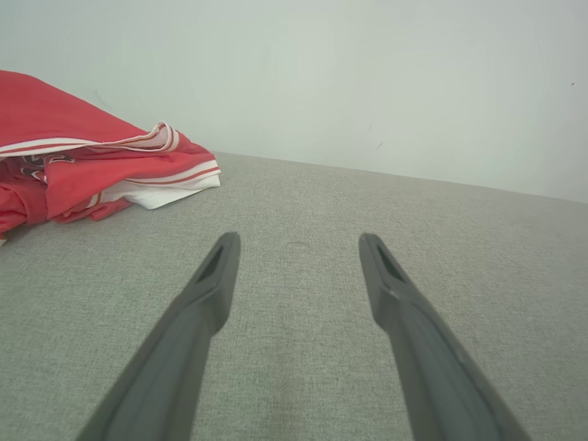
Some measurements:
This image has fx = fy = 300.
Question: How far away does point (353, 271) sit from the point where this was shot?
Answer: 26.5 cm

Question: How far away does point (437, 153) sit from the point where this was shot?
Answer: 68.7 cm

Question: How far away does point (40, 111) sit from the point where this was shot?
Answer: 25.4 cm

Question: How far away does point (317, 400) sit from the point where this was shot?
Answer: 18.5 cm

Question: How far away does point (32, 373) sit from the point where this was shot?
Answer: 17.2 cm

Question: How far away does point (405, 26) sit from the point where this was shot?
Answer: 54.4 cm

